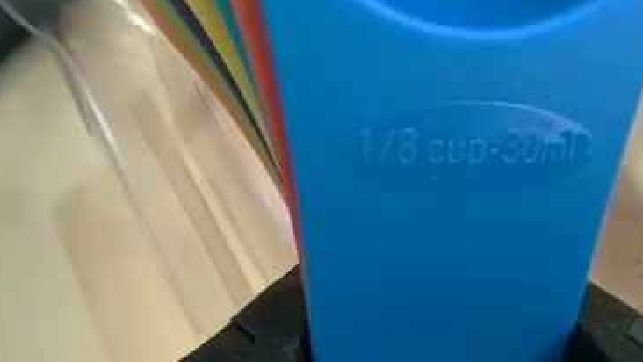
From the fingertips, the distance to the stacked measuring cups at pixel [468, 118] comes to 2 inches.
